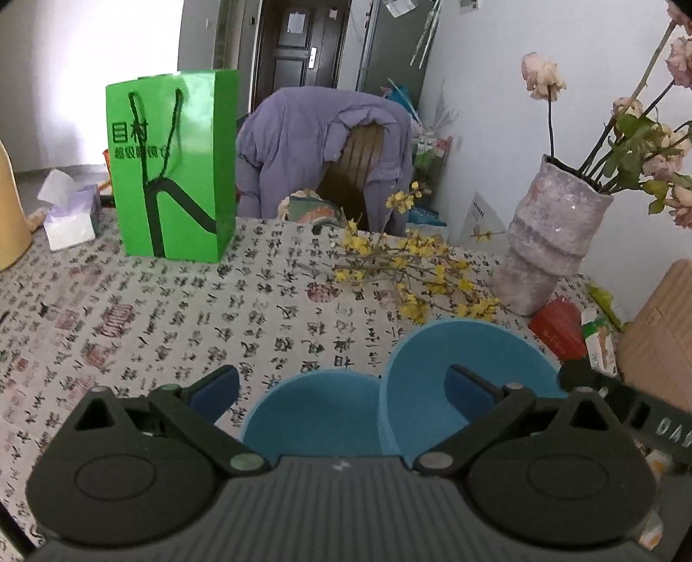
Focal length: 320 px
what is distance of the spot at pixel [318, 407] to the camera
279 mm from the camera.

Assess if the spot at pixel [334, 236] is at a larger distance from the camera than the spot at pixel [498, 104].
nope

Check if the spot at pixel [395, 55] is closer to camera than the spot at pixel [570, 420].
nope

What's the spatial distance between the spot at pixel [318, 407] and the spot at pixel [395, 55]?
roughly 3095 mm

